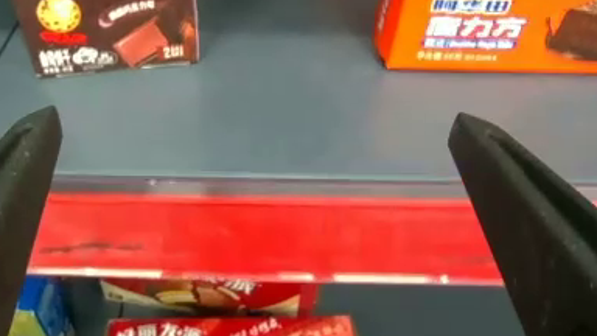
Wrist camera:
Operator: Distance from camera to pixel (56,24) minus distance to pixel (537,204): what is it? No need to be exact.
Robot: 5 in
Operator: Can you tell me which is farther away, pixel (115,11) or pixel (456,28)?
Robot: Pixel (456,28)
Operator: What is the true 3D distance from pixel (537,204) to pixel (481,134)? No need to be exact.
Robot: 1 in
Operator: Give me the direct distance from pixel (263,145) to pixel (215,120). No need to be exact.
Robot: 1 in
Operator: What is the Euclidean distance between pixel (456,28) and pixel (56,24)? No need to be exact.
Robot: 8 in
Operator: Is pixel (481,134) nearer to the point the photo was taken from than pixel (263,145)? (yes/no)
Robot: Yes
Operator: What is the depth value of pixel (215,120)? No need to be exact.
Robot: 10 in
